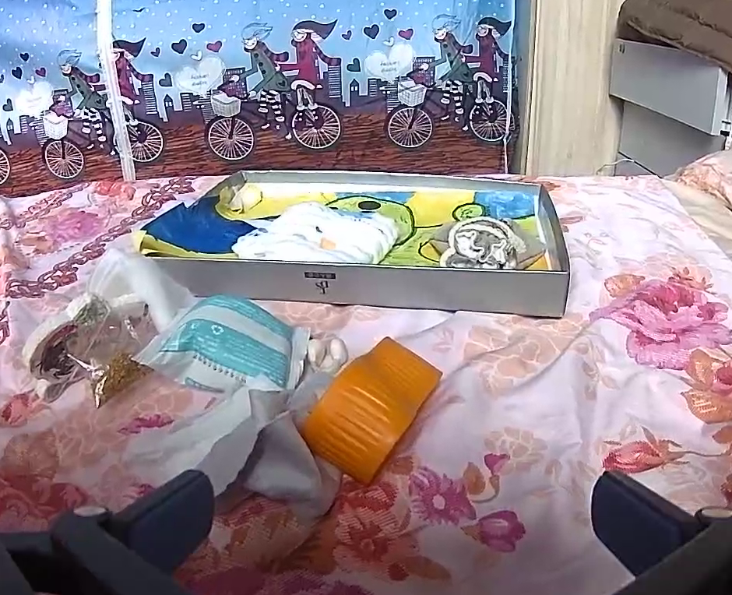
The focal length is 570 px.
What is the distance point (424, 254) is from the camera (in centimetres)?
50.3

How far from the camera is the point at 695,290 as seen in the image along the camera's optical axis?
47.9 cm

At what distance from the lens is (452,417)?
32.7 cm

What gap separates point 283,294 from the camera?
45.4 centimetres

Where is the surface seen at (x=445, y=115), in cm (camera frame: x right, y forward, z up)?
(16.9, 126.7, 40.0)

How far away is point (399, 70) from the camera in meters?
1.206

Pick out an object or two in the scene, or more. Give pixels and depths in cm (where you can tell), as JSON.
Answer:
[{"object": "grey cloth", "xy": [293, 462], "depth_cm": 27.1}, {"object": "yellow-blue cloth", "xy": [410, 209]}, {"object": "white folded cloth", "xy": [325, 236], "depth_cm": 52.1}, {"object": "shallow grey tray", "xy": [410, 296], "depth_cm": 45.2}, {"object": "white-teal packet", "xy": [231, 345]}]

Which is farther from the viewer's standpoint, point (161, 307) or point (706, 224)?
point (706, 224)

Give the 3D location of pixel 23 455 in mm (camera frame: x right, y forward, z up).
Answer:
(-204, 303, -87)

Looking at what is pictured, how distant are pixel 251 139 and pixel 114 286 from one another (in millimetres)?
905

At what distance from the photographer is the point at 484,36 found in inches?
47.43

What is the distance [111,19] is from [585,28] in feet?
3.314

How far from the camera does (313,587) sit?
226 millimetres

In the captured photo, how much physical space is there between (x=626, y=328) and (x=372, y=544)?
27.8cm

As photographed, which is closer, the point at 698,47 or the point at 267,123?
the point at 698,47

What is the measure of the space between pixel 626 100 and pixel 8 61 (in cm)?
137.7

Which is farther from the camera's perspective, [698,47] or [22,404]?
[698,47]

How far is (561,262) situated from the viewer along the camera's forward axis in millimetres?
467
